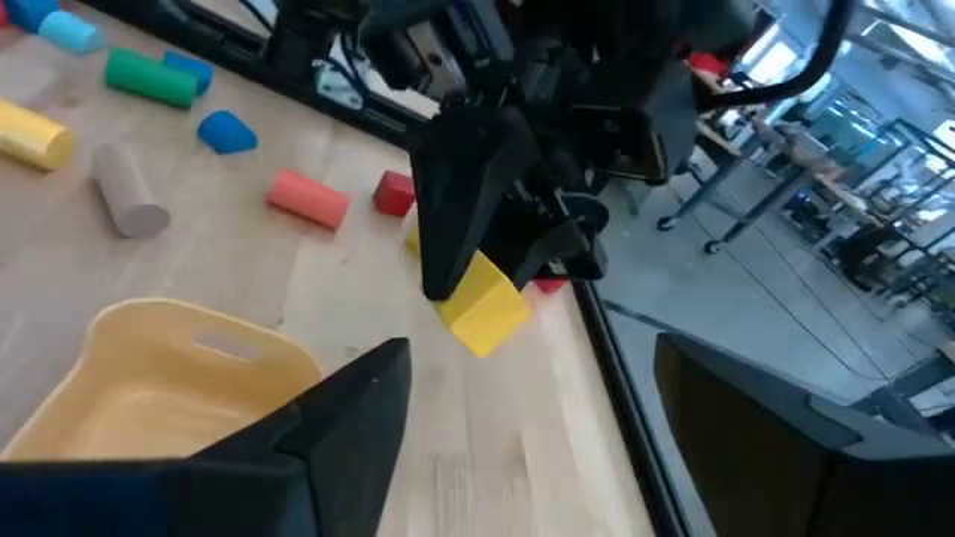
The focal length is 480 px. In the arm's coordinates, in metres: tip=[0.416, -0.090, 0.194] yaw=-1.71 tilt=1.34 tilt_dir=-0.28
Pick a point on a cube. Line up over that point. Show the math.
Cube: pixel (396, 185)
Spot straight below the gripper: below the picture
Error right in the picture ~ -0.017 m
Error up in the picture ~ 0.337 m
Picture right, in the arm's axes = (cos(yaw), sin(yaw)) = (cos(-1.71), sin(-1.71)) = (-0.139, -0.990)
Picture up, in the arm's axes = (-sin(yaw), cos(yaw)) = (0.990, -0.139)
Move = error right * picture right + error up * picture up = -0.017 * (-0.139, -0.990) + 0.337 * (0.990, -0.139) = (0.336, -0.030) m
Goal = tip + move = (0.416, -0.090) + (0.336, -0.030) = (0.752, -0.120) m
Distance to move = sqrt(0.336**2 + (-0.030)**2) = 0.337 m
Lined up before moving (within 0.02 m)? 0.337 >= 0.02, so no
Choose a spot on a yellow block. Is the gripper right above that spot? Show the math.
Yellow block: pixel (38, 140)
Spot straight below the gripper: below the picture
Error right in the picture ~ -0.227 m
Error up in the picture ~ 0.200 m
Picture right, in the arm's axes = (cos(yaw), sin(yaw)) = (cos(-1.71), sin(-1.71)) = (-0.139, -0.990)
Picture up, in the arm's axes = (-sin(yaw), cos(yaw)) = (0.990, -0.139)
Move = error right * picture right + error up * picture up = -0.227 * (-0.139, -0.990) + 0.200 * (0.990, -0.139) = (0.230, 0.197) m
Goal = tip + move = (0.416, -0.090) + (0.230, 0.197) = (0.646, 0.107) m
Distance to move = sqrt(0.230**2 + 0.197**2) = 0.303 m
Lined up (within 0.02 m)? 0.303 >= 0.02, so no
